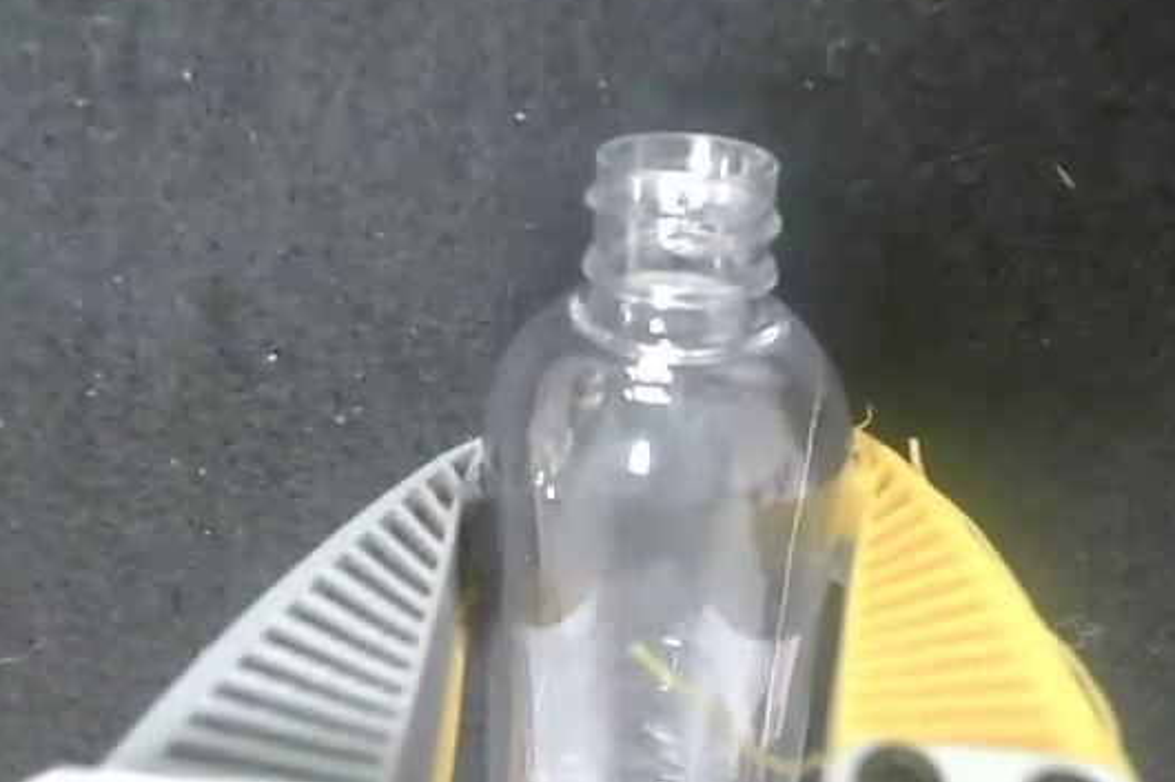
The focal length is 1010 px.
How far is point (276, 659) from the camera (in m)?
0.089
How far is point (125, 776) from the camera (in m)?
0.073
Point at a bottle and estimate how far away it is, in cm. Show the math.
Position in the image: (670, 415)
Edge pixels: (495, 501), (834, 501)
Size in pixels = 834 - 495 = 339 px
Real size ≈ 3.7 cm
Distance = focal length · real size / size in pixels = 1010 · 3.7 / 339 = 11.0 cm
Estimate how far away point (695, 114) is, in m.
0.111
